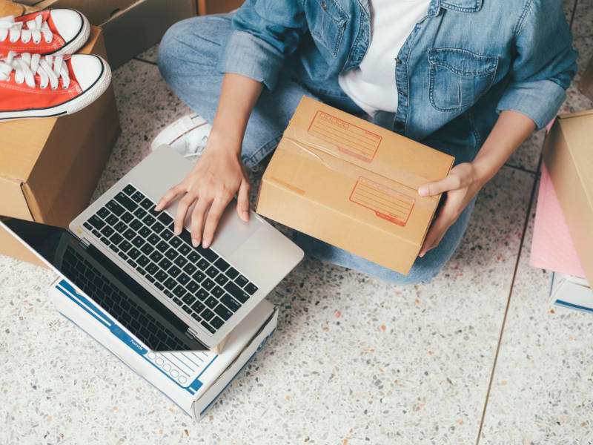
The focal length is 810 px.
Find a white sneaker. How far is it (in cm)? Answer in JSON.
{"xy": [185, 136], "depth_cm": 142.5}
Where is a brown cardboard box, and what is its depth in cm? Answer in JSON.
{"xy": [352, 185], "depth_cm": 106.8}
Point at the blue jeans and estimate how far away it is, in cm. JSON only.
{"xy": [271, 121], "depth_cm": 138.4}
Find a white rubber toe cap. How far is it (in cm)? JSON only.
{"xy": [87, 69], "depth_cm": 125.3}
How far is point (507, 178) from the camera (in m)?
1.586
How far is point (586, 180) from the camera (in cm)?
131.7
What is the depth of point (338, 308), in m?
1.430
